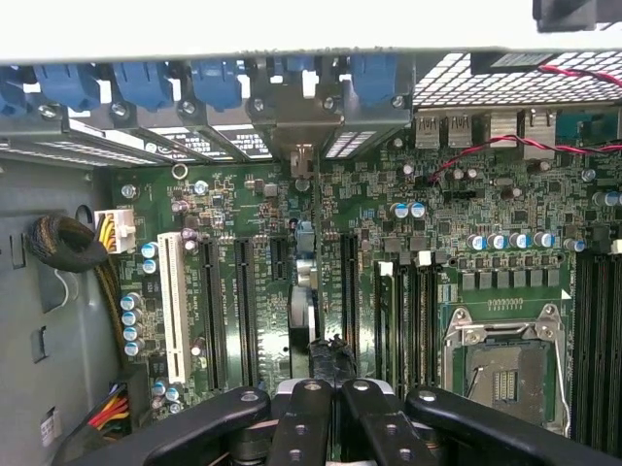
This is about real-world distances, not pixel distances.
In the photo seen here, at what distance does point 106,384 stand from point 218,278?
88 mm

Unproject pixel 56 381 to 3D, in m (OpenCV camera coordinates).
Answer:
(-0.119, 0.067, 0.178)

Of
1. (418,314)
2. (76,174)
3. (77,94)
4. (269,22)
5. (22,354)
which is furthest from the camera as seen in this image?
(418,314)

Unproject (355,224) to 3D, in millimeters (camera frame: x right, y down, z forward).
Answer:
(26, -7, 225)

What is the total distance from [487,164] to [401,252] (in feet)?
0.244

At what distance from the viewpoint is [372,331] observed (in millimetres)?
230

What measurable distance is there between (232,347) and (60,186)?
0.412 feet

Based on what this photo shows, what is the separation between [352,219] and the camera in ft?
0.738

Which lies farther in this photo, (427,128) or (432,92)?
(427,128)

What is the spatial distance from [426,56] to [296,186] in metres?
0.118

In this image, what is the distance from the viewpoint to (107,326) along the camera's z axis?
0.221 metres

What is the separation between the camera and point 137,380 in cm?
21.6

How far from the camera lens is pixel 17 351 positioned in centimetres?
15.5

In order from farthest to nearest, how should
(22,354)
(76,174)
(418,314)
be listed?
(418,314)
(76,174)
(22,354)

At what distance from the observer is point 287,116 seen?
0.113 m

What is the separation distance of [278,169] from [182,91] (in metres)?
0.114

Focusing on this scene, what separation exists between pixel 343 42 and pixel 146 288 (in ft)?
0.636

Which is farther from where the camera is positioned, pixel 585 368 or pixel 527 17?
pixel 585 368

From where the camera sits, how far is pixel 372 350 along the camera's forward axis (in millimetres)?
231

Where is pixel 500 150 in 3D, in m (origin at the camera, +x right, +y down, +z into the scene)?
(0.111, -0.051, 0.222)

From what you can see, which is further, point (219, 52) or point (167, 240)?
point (167, 240)

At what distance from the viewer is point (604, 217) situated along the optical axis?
22.9 cm

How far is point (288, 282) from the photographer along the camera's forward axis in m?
0.228
